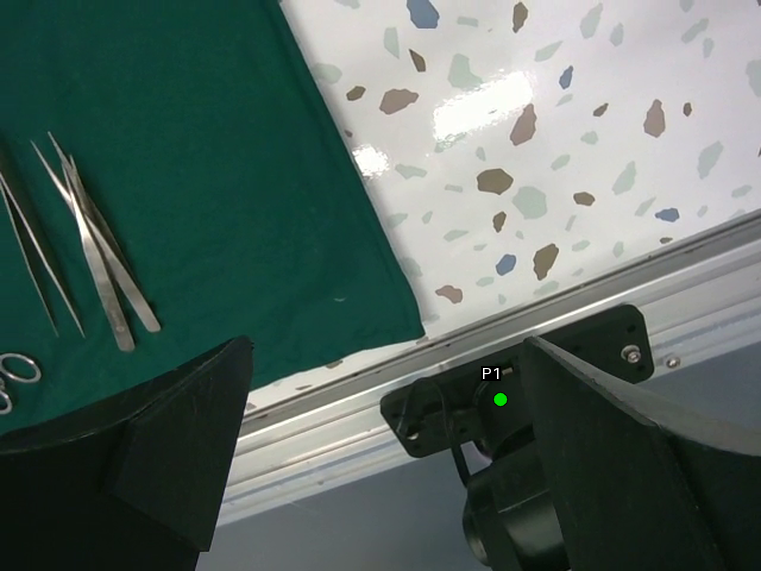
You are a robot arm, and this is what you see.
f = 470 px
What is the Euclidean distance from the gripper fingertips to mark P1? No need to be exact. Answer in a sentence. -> Measured at the fingertips, my distance to mark P1 is 192mm.
